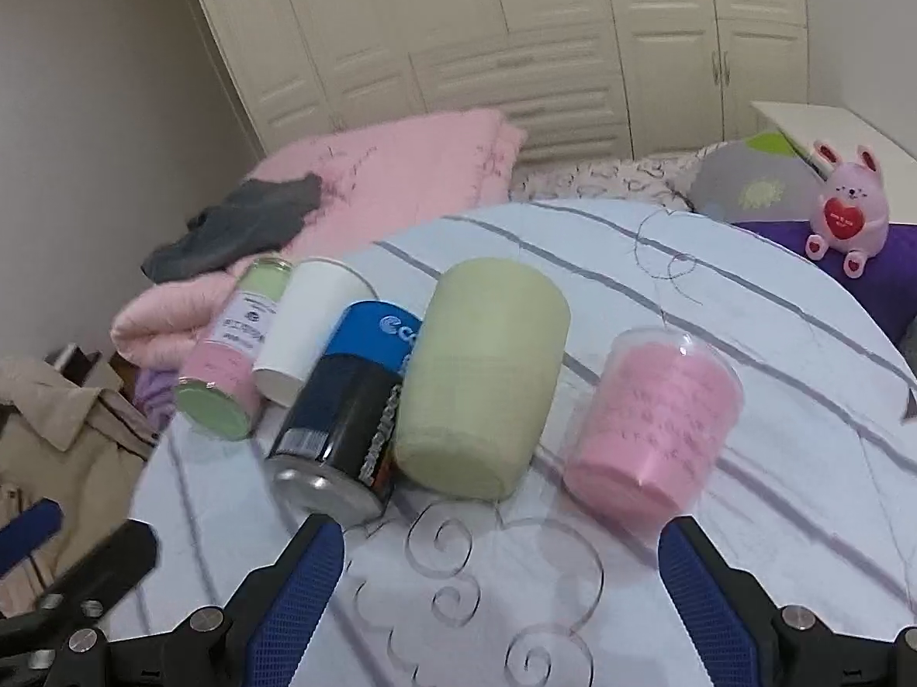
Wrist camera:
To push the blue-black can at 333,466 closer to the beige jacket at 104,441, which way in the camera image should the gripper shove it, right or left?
left
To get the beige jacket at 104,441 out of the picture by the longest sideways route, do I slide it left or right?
right
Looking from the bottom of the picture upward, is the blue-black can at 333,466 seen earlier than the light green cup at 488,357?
yes
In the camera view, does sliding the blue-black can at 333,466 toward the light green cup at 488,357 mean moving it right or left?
right
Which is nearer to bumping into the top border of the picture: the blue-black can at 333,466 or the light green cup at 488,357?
the light green cup
